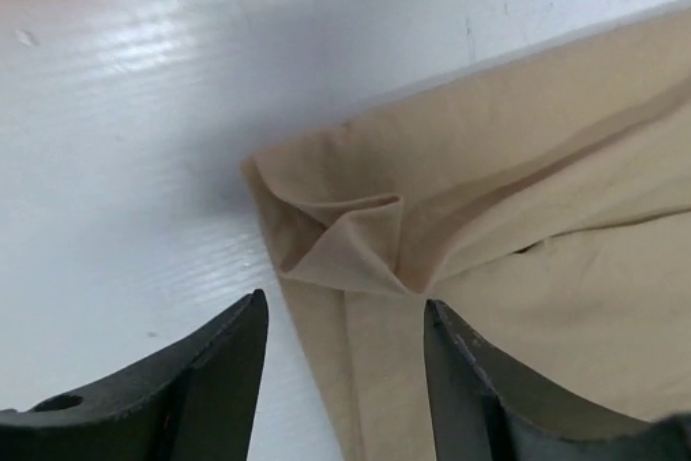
The approach depth from the fingertips to the tan cloth near (630, 157) is about 0.097 metres.
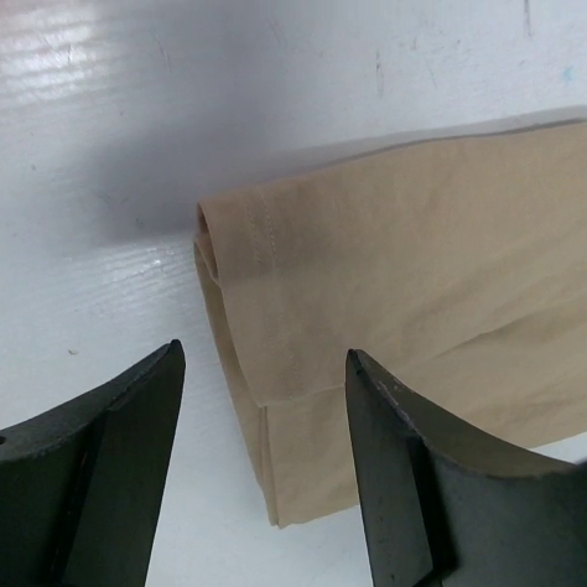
The approach depth from the fingertips to the tan cloth near (503, 269) is about 0.069 metres.
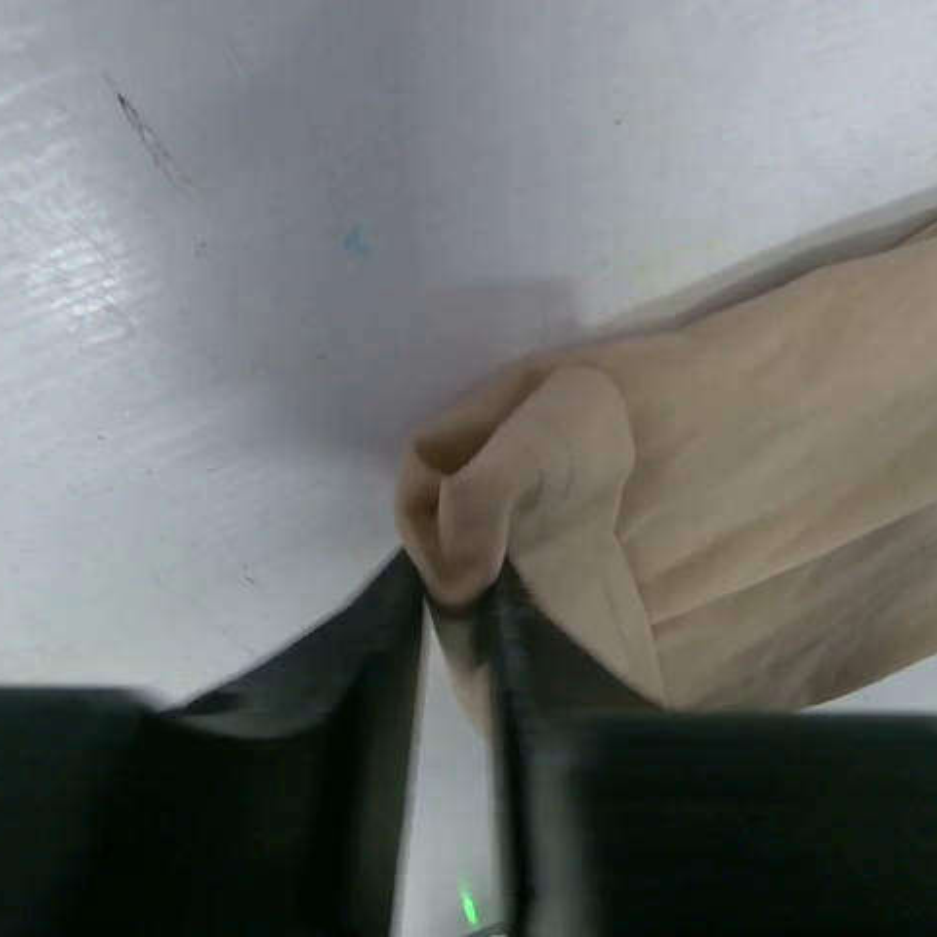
The approach depth from the fingertips to the tan cloth near (768, 502) is about 0.038 metres.
